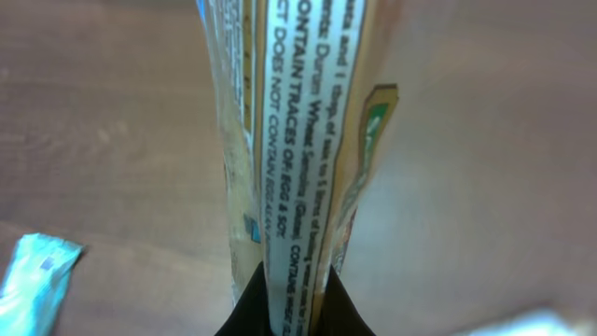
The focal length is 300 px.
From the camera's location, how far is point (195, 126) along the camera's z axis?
42.7 centimetres

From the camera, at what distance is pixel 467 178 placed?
378 millimetres

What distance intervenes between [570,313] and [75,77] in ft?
2.365

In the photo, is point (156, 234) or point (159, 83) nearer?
point (156, 234)

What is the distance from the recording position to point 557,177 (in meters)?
0.370

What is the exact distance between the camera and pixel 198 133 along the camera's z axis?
423mm

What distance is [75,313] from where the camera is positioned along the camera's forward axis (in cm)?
36.1

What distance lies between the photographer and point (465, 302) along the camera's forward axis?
33.5 centimetres

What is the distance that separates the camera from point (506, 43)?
0.436 metres

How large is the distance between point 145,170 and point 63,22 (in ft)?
1.064

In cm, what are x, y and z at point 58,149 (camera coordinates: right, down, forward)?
(-34.1, -2.4, 43.0)

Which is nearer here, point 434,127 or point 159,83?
point 434,127

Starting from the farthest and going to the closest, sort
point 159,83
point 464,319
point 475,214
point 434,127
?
point 159,83 → point 434,127 → point 475,214 → point 464,319

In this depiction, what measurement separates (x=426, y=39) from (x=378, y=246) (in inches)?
12.22

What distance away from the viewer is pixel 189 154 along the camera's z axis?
41.4cm

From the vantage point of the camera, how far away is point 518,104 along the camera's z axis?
1.328ft

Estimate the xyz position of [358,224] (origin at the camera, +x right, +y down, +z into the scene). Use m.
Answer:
(0.077, 0.070, 0.370)

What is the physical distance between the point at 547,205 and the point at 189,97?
0.489m

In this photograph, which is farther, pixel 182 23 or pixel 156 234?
pixel 182 23

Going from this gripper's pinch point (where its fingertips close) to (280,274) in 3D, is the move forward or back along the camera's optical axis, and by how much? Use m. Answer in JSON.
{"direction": "back", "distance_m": 0.035}

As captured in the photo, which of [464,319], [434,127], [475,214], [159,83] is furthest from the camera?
[159,83]

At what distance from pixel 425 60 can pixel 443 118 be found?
0.094 metres

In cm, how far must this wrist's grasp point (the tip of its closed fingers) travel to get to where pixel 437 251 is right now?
31.5

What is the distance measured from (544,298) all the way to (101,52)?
0.688 m

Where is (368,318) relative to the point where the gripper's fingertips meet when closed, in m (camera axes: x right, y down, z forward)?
(0.082, 0.135, 0.242)

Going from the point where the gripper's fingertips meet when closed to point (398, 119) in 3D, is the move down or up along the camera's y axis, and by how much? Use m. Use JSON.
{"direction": "up", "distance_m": 0.098}

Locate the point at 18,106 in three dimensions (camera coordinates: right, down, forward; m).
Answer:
(-0.424, -0.092, 0.458)
